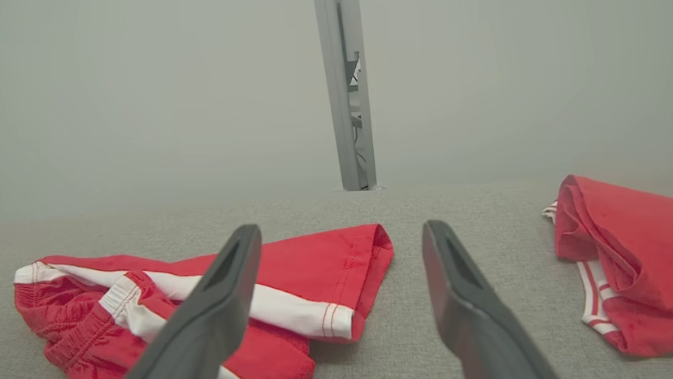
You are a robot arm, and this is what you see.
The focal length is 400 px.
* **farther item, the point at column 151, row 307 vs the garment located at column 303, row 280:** The garment located at column 303, row 280.
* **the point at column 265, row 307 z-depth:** 0.244 metres.
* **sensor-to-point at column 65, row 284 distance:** 0.325 metres.
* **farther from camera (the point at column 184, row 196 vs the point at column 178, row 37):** The point at column 184, row 196.
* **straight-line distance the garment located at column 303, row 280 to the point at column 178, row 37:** 0.632 metres.
